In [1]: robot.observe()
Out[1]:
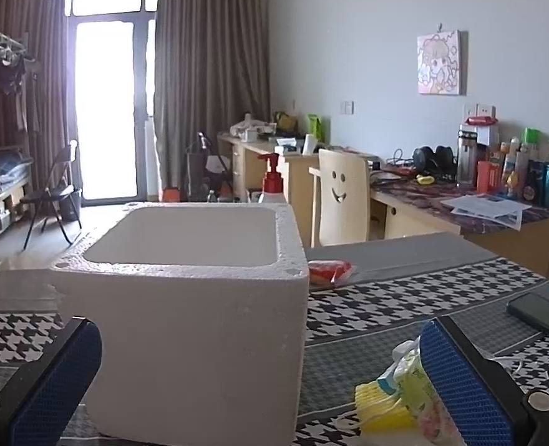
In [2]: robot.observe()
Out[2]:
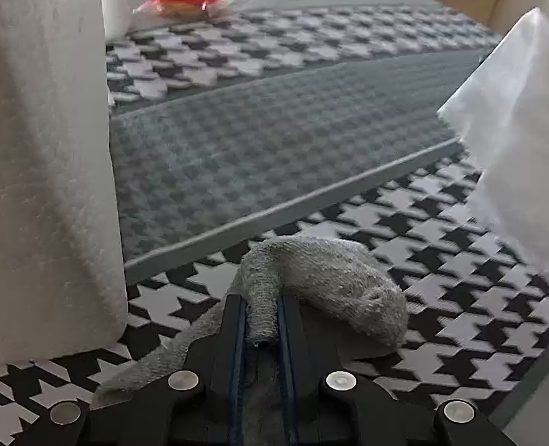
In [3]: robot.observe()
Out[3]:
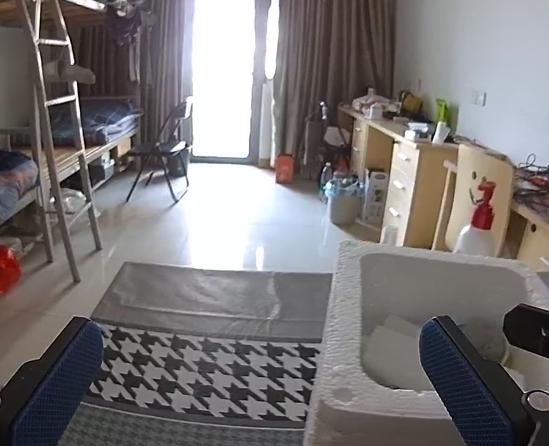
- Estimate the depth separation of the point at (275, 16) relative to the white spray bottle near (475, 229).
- ~3012 mm
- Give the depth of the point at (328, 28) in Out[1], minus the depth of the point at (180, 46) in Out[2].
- 2235 mm
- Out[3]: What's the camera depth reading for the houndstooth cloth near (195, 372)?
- ~369 mm
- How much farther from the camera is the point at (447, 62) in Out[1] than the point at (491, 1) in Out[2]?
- 675 mm
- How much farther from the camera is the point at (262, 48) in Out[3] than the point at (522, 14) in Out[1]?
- 2482 mm
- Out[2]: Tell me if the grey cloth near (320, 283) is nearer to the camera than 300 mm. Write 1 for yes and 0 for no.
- 1
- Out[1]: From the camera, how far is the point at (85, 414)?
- ~290 mm
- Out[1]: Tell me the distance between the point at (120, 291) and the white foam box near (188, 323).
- ~48 mm
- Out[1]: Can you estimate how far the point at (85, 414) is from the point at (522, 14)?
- ~1669 mm
